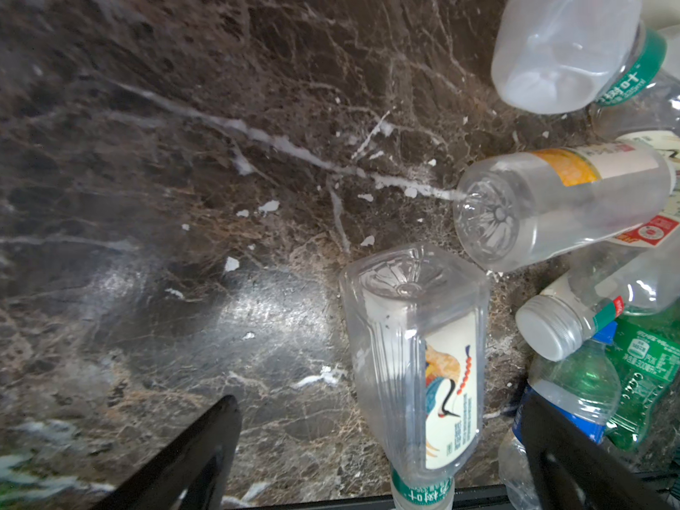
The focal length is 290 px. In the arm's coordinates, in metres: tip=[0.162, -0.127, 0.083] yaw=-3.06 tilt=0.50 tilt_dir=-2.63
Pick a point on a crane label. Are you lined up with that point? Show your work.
Crane label: pixel (451, 395)
Where the gripper would land: (320, 312)
Error right in the image ≈ 0.040 m
Error up in the image ≈ -0.018 m
Image right, in the arm's axes = (cos(yaw), sin(yaw)) = (cos(-3.06), sin(-3.06)) = (-0.997, -0.082)
Image up, in the arm's axes = (-sin(yaw), cos(yaw)) = (0.082, -0.997)
Move = error right × image right + error up × image up = 0.040 × (-0.997, -0.082) + (-0.018) × (0.082, -0.997) = (-0.041, 0.015) m
Goal = tip + move = (0.162, -0.127) + (-0.041, 0.015) = (0.121, -0.112) m
Distance to move = √((-0.041)² + 0.015²) = 0.044 m
Lined up (within 0.02 m)? 0.044 ≥ 0.02, so no
